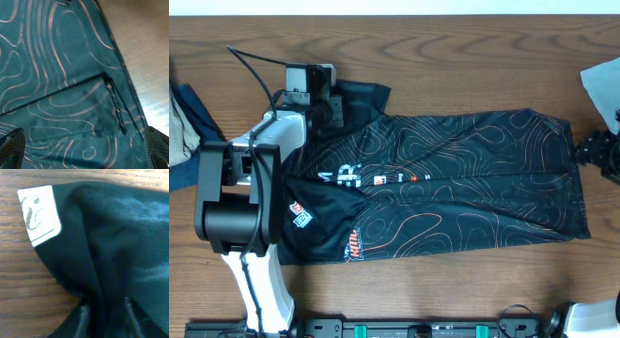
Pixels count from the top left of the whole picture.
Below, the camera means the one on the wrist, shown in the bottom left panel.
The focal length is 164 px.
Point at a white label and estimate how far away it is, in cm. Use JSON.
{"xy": [40, 214], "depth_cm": 9.7}
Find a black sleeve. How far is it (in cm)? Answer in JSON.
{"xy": [157, 257], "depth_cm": 10.8}
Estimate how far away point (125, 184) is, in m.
0.119
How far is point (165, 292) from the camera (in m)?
0.106
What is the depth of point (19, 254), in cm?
9.7
